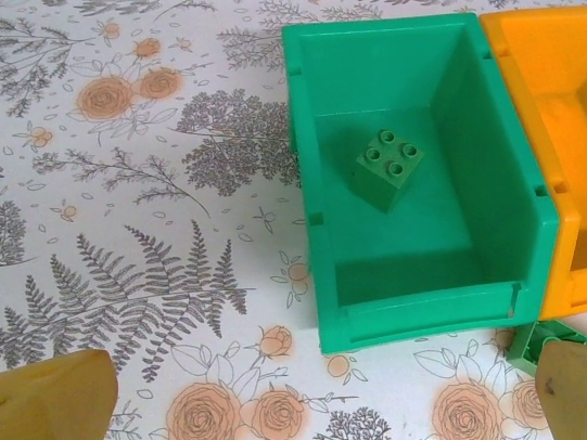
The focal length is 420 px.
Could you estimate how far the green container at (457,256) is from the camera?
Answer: It's roughly 27.3 cm from the lens.
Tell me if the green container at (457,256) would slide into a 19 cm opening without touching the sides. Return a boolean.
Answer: true
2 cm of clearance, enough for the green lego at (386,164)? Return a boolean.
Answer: false
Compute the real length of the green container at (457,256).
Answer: About 18.1 cm.
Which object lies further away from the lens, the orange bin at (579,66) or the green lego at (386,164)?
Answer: The orange bin is further.
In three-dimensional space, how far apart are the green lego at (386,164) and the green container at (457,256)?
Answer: Close to 7.7 cm.
